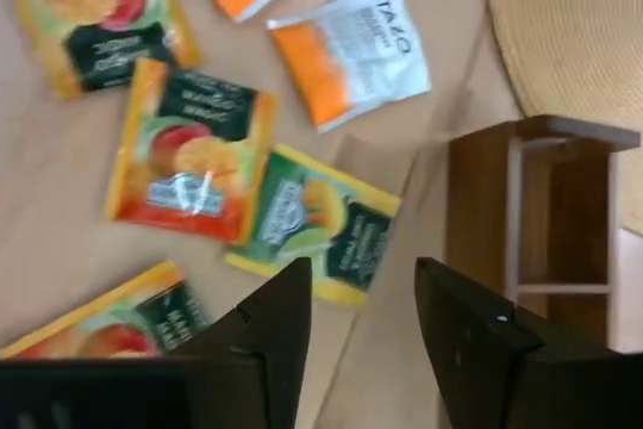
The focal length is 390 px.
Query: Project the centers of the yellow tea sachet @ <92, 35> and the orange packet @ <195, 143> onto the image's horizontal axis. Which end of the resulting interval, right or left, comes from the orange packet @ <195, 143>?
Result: right
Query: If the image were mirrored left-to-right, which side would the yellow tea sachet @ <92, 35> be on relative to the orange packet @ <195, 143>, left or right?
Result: right
